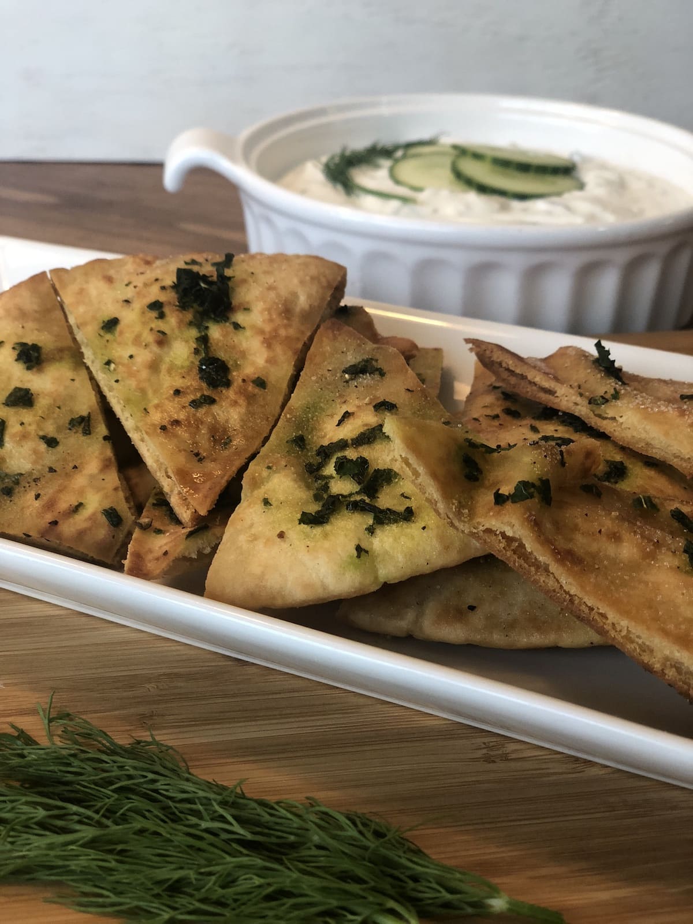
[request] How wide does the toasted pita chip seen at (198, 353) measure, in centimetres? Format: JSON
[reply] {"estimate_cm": 6.8}
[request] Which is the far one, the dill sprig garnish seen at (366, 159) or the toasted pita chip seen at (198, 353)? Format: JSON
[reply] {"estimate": "dill sprig garnish"}
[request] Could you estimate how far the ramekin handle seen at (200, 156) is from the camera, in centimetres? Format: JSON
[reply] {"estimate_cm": 40.2}
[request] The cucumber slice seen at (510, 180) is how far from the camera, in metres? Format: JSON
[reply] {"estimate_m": 0.419}
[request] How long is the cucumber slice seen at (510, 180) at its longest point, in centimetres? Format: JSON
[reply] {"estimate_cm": 4.5}
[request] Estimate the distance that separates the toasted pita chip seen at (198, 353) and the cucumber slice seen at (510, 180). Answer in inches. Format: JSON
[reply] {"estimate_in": 6.6}
